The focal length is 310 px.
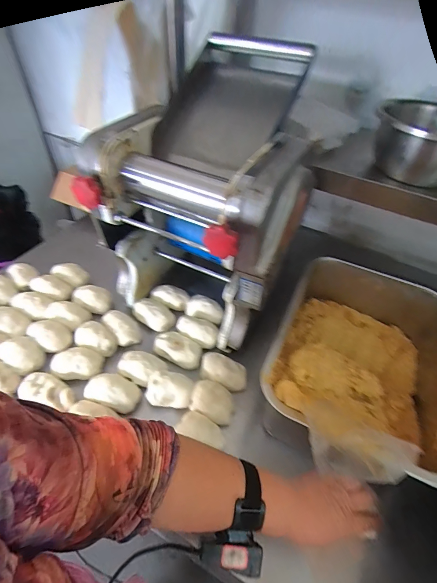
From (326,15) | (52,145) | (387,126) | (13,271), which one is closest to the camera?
(387,126)

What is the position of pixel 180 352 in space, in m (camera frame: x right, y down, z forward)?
(-0.071, 0.115, 0.577)

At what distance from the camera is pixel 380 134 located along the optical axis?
52.6 centimetres

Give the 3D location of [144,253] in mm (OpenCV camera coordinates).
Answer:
(-145, -76, 605)

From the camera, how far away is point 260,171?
38.3 cm

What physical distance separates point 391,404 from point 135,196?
1.707ft

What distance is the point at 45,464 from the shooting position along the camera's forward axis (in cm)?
20.7

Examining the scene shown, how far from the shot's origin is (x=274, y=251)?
40.5 centimetres

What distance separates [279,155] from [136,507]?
0.435 metres

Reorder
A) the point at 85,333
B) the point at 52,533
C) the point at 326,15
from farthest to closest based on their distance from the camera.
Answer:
the point at 326,15 → the point at 85,333 → the point at 52,533

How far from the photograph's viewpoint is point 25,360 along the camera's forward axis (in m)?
0.537

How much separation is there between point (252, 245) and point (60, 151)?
3.981 ft

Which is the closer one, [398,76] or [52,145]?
[398,76]

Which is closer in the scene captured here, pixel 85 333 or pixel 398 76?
pixel 85 333

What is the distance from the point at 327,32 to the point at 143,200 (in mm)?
768

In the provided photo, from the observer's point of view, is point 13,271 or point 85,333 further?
point 13,271

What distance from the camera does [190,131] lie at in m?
0.519

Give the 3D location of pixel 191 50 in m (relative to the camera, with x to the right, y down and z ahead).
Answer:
(-0.055, -0.486, 0.618)

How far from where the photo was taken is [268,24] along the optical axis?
0.732 metres

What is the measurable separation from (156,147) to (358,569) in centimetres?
70.8

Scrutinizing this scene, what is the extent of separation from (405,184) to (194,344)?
482 millimetres

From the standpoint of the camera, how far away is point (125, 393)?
0.520 meters

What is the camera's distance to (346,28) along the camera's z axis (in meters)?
0.828
